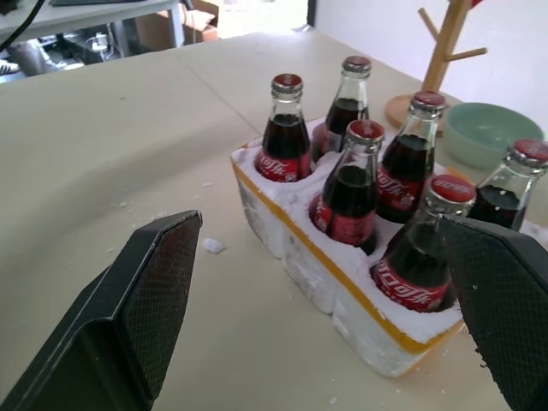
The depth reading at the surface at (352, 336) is 285mm.
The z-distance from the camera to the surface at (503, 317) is 70mm.
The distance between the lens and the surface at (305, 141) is 326mm.
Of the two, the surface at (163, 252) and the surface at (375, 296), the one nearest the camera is the surface at (163, 252).
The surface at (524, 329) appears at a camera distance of 65mm.
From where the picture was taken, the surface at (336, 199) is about 271mm away.
